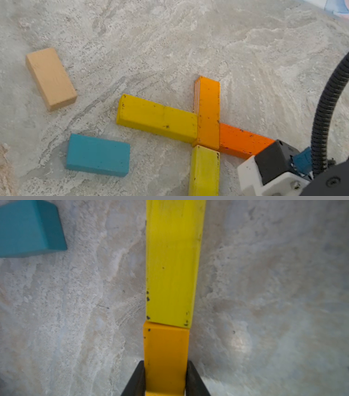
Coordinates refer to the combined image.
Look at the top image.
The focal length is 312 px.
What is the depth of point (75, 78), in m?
0.34
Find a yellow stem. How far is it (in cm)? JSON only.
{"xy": [205, 193], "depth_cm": 31.6}
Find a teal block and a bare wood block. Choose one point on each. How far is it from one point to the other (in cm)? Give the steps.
Teal block: at (97, 156), depth ≈ 29.2 cm
Bare wood block: at (50, 78), depth ≈ 31.0 cm
Gap across the image ≈ 8.5 cm
Depth gap = 31.0 - 29.2 = 1.8 cm
Straight-line distance = √(gap across the image² + depth gap²) = √(8.5² + 1.8²) = 8.7 cm
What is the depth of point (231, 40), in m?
0.45
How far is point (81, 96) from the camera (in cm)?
32.8
